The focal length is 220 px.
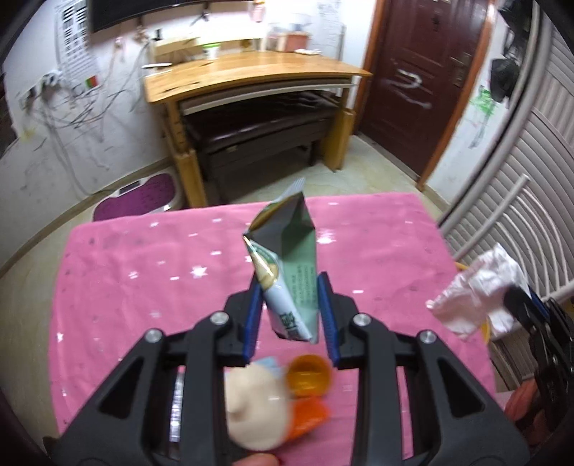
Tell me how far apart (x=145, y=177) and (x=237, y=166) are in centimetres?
90.0

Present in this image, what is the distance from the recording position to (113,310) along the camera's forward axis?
190mm

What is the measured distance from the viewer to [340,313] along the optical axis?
0.082 m

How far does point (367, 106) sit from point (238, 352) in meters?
2.257

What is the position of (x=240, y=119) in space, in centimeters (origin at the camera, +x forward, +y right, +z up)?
(106.2, -26.3, 57.5)

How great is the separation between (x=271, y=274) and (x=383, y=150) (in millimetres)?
2159

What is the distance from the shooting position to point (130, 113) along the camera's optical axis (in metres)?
1.057

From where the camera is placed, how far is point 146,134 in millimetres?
1241

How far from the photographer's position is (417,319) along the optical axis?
0.219m

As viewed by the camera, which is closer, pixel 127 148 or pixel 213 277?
pixel 213 277

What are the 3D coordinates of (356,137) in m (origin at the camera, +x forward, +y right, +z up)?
(2.066, 0.683, 0.913)

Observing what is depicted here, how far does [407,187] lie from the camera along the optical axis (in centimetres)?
167.4

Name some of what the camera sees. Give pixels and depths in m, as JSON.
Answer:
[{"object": "green snack wrapper", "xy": [287, 265], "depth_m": 0.108}, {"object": "orange cup", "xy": [309, 375], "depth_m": 0.165}, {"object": "pink star-printed tablecloth", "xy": [151, 272], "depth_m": 0.228}]

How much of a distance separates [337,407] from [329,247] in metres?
0.190

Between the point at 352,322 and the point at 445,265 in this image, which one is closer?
the point at 352,322

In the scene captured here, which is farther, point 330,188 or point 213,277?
point 330,188

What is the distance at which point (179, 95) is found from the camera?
0.639 meters

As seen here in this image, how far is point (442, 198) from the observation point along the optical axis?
1.503 meters
